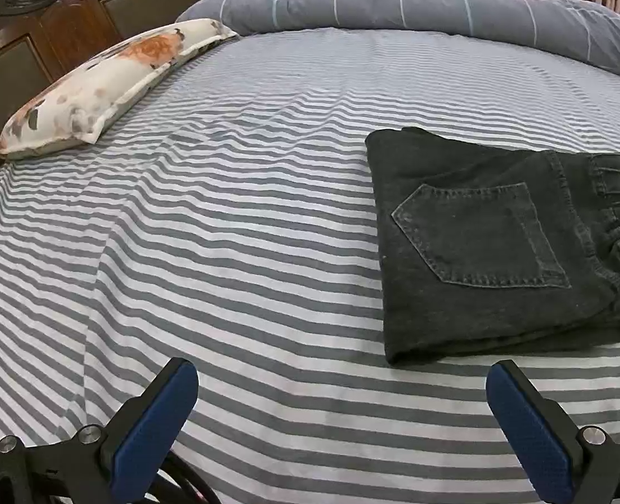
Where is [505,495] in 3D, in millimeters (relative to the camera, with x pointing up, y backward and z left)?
(-135, -131, -105)

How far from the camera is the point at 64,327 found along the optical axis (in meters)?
0.23

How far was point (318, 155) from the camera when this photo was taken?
0.34m

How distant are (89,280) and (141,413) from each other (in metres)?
0.25

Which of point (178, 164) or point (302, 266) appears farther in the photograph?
point (178, 164)

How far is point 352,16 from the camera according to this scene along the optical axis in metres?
0.76

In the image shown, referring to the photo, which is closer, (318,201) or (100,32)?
(318,201)

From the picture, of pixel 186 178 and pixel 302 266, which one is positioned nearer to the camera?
pixel 302 266

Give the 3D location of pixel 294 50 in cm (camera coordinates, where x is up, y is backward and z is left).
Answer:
(42.9, -64.4, 4.2)

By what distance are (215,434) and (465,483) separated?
145 millimetres

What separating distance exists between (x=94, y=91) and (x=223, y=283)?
46.5 cm

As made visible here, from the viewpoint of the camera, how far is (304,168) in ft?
1.08

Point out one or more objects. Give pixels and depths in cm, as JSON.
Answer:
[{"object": "rolled grey duvet", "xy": [422, 10], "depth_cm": 70.5}, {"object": "floral pillow", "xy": [109, 89], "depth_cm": 46.8}, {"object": "striped bedsheet", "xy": [227, 245], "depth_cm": 27.3}]

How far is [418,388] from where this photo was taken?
17.9 centimetres

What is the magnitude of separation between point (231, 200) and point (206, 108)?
247mm

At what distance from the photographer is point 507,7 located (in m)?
0.63

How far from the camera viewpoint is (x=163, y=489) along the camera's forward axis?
11.5cm

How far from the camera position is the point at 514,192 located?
0.874 ft
